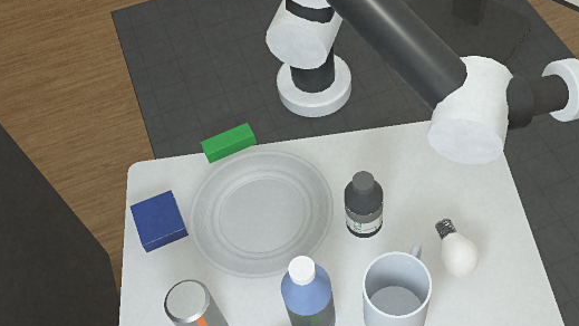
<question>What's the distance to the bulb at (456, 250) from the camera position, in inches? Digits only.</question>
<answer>32.9</answer>
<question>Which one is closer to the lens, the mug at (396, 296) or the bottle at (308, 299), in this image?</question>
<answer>bottle</answer>
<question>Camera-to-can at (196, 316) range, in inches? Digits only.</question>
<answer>29.5</answer>
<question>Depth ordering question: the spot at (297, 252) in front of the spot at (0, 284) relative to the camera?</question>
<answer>Yes</answer>
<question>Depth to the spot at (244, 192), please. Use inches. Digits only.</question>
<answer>38.6</answer>
